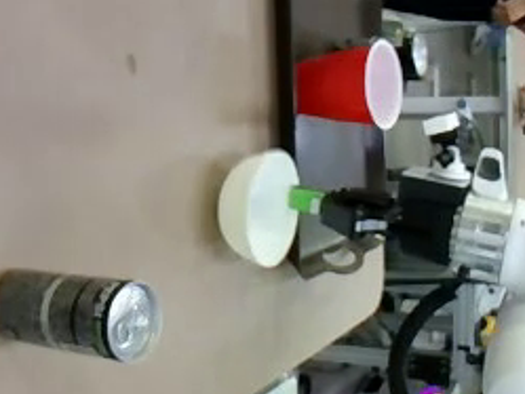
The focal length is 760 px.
Out of the red cup at x=353, y=85 and the can, which is closer in?
(A) the can
(B) the red cup
A
Could you tell me the width of the red cup at x=353, y=85?
(A) 9cm
(B) 15cm
A
Please give distance of the can at x=104, y=317 from the red cup at x=353, y=85.
(A) 55cm
(B) 116cm
(C) 244cm
A
